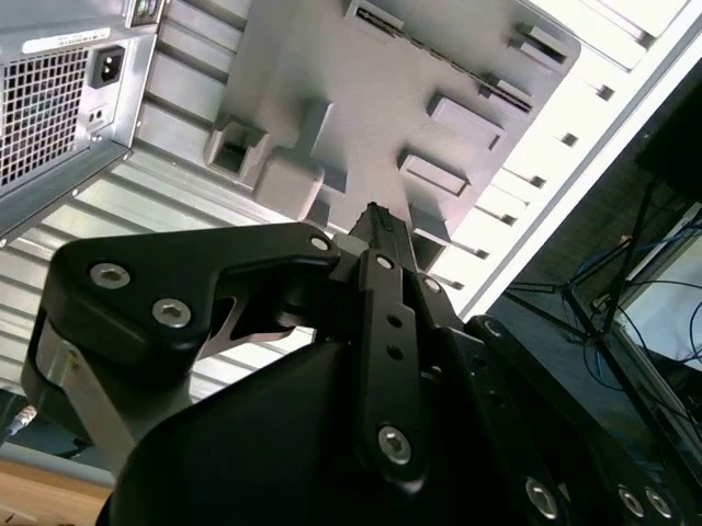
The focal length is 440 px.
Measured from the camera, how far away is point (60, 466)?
2.605ft

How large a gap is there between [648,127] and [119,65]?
1275 mm

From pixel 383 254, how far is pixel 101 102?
0.27 meters

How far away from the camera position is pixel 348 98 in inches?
12.68

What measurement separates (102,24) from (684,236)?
4.490 feet

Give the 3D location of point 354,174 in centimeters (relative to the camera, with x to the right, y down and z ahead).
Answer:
(0.4, -6.9, 35.4)

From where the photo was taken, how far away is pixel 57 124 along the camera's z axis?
25.6 centimetres

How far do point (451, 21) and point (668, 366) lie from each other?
153.9cm

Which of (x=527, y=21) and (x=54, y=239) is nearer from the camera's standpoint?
(x=527, y=21)

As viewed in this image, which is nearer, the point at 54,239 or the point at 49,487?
the point at 54,239

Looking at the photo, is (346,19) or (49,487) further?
(49,487)

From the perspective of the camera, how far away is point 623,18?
0.29 metres

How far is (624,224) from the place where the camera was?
126.5 cm

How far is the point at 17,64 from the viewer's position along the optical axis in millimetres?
201

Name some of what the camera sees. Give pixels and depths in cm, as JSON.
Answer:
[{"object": "tray", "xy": [362, 99], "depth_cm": 32.2}]

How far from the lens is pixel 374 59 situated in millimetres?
308

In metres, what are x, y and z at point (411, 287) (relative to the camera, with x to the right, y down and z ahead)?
(0.018, 0.008, 0.126)

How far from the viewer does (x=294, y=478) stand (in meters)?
0.06
